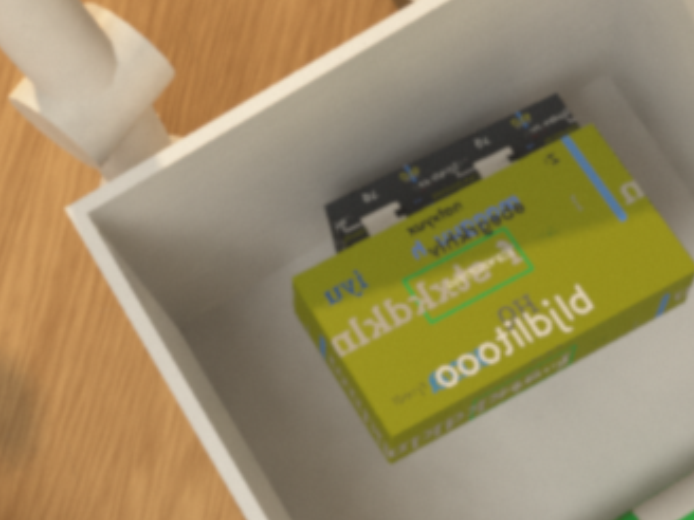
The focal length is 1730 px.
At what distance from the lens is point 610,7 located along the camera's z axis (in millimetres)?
903

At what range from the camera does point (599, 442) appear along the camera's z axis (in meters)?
0.936

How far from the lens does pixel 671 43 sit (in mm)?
854

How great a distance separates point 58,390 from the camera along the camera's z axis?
38.39 inches
